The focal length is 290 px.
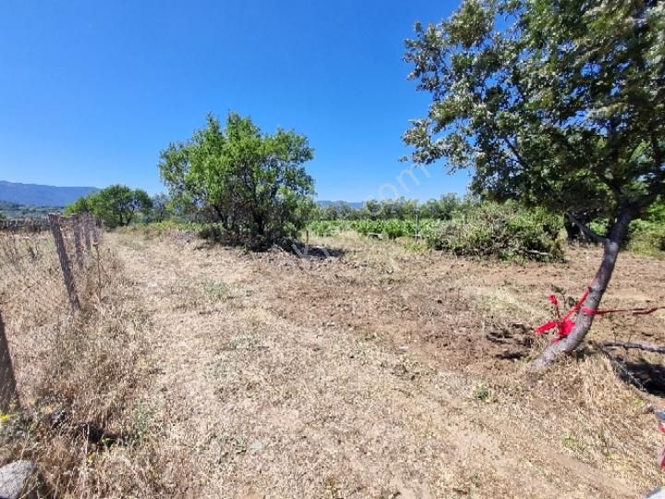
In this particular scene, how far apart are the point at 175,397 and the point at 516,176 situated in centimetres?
444

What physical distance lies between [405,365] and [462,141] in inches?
111

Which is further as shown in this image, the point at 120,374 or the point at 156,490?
the point at 120,374

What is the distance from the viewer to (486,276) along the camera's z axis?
8.62 meters

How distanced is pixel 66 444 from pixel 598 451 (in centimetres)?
410

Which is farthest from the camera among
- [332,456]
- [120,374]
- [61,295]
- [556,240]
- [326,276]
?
[556,240]

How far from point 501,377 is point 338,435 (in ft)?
6.99

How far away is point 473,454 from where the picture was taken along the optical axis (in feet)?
7.88

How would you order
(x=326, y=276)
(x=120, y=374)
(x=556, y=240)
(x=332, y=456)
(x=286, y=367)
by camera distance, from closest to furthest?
(x=332, y=456)
(x=120, y=374)
(x=286, y=367)
(x=326, y=276)
(x=556, y=240)

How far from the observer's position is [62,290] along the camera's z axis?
15.0 feet

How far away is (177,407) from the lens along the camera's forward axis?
113 inches

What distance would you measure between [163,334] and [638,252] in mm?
17874

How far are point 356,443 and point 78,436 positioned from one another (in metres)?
2.09

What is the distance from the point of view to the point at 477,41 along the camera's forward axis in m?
3.20

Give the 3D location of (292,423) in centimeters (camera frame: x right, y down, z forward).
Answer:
(-38, 163, 272)

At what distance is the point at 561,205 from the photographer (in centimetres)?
330

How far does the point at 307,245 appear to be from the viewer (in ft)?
44.3

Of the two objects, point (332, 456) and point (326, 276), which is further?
point (326, 276)

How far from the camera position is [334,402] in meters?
3.02

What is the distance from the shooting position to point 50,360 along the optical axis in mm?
2689

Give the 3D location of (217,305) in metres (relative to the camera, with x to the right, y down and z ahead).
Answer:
(-2.28, 1.11, 5.77)

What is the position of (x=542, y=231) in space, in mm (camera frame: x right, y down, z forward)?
(8091, -693, 11219)

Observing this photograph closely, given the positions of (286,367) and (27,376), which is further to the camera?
(286,367)
